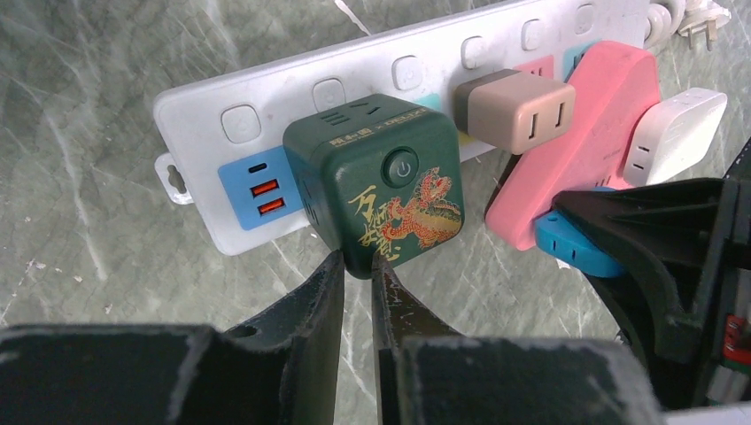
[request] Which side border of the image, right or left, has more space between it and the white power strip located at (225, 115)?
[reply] right
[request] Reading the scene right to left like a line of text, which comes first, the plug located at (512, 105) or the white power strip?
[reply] the plug
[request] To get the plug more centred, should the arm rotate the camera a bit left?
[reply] no
